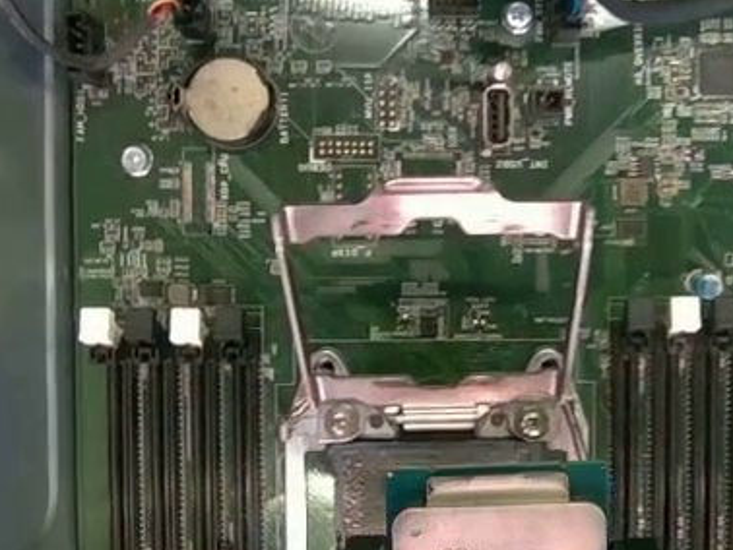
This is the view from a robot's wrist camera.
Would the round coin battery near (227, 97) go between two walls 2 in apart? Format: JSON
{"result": true}
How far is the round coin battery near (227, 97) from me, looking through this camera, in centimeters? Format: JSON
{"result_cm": 18.5}
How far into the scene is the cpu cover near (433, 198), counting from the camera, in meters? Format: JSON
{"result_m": 0.192}
